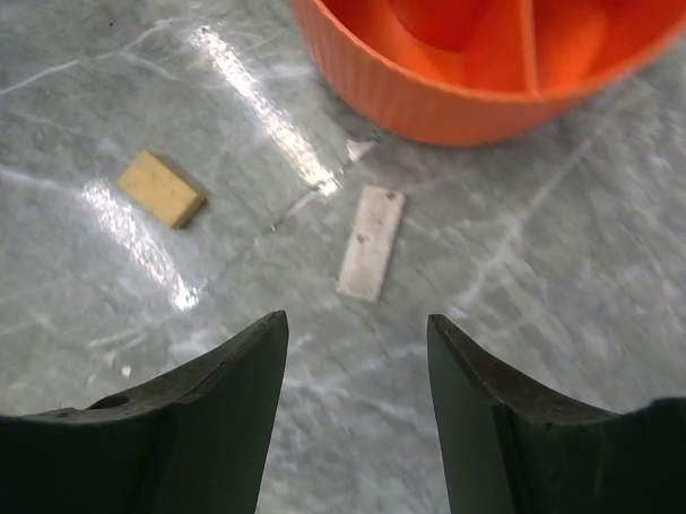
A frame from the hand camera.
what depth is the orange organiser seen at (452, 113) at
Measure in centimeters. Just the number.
14.6
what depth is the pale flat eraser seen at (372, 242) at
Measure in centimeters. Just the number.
21.3
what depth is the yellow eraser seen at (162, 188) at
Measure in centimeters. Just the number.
20.5
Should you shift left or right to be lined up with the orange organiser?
right
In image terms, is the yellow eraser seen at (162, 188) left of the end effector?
yes
